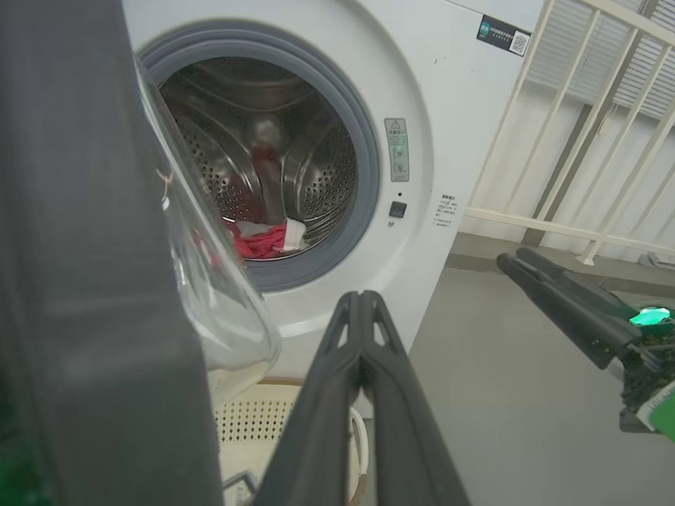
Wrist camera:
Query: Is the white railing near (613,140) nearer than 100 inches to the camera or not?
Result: yes
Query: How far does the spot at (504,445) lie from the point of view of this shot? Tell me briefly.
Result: 28.0 inches from the camera.
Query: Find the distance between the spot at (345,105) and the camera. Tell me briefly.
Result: 16.0 inches from the camera.
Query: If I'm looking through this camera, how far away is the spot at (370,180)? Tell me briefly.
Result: Maybe 17.9 inches.
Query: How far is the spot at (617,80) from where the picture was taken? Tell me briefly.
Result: 49.0 inches.
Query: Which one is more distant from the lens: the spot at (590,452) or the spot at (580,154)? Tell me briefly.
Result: Looks like the spot at (580,154).
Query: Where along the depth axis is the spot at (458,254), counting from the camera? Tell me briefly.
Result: Maybe 58.1 inches.
